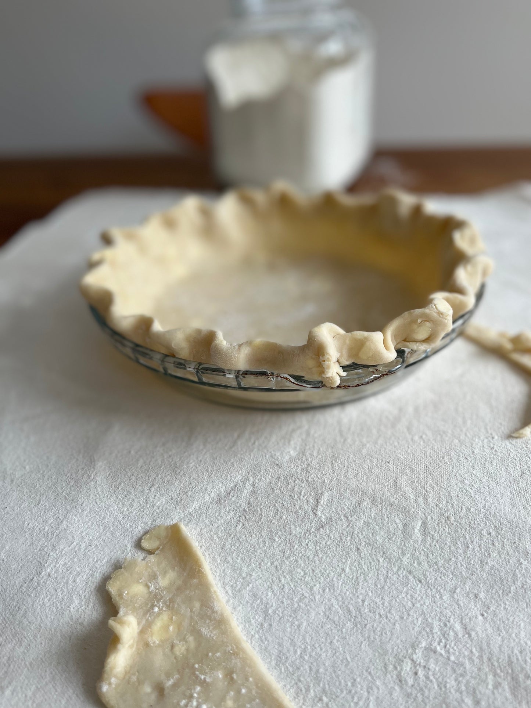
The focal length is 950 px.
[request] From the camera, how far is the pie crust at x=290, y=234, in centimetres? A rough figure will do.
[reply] 67cm
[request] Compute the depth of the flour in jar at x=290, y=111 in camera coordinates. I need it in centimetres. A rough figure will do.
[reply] 72cm
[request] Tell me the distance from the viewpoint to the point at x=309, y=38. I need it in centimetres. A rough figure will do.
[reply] 75cm
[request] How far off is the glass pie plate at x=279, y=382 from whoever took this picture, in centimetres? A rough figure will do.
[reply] 50cm
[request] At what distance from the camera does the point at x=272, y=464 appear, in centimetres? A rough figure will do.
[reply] 52cm
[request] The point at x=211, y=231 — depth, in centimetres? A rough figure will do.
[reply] 66cm
